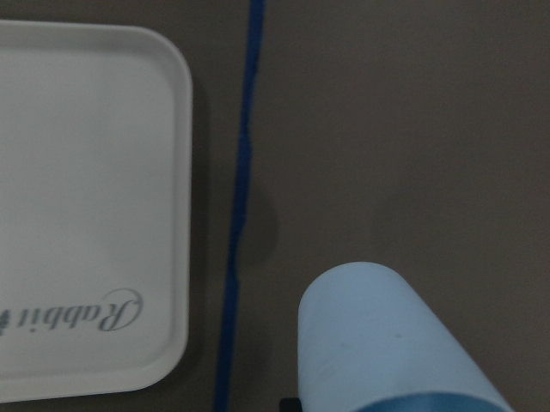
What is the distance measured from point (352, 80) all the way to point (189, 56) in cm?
11.0

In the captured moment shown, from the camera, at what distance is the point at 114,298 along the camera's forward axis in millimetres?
256

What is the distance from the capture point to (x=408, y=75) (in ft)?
0.928

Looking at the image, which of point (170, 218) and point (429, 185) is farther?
point (429, 185)

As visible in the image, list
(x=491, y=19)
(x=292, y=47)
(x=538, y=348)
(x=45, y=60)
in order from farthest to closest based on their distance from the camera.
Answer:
(x=538, y=348) > (x=491, y=19) > (x=292, y=47) > (x=45, y=60)

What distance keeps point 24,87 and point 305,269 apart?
0.210 metres

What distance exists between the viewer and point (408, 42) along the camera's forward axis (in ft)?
0.919

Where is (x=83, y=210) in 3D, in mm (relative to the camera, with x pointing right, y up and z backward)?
(-119, -2, -249)

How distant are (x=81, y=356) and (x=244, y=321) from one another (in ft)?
0.351

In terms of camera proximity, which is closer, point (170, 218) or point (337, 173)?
point (170, 218)

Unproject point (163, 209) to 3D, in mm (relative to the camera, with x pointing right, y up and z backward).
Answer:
(-72, -1, -257)

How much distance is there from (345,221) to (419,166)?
0.069 m

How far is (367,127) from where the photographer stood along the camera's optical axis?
11.06 inches

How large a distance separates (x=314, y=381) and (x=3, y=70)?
24.0 centimetres

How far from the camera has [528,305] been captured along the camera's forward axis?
32.4cm

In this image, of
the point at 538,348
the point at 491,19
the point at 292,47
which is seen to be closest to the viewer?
the point at 292,47

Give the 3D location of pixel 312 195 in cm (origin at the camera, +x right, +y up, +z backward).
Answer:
(2.6, 0.9, -27.9)

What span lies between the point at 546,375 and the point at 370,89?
28.4 centimetres

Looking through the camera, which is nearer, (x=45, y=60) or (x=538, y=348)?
(x=45, y=60)

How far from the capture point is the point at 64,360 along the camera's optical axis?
0.254m

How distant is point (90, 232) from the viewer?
0.251 meters

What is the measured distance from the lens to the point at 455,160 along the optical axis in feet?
0.975

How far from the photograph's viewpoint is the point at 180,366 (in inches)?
10.70
